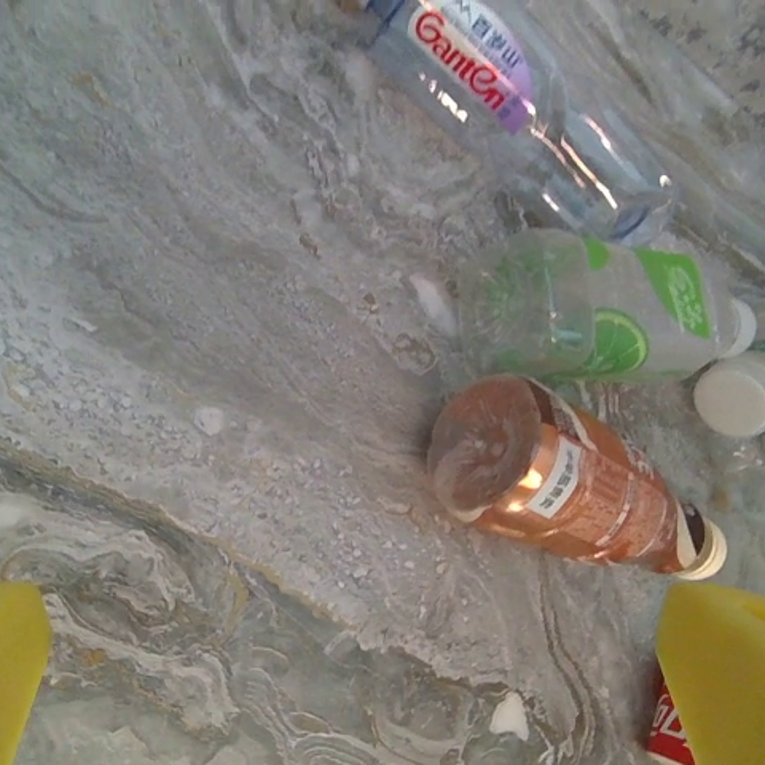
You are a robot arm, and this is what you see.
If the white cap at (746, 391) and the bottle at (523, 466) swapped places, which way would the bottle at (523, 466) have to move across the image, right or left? Right.
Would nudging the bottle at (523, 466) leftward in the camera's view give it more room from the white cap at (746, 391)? Yes.
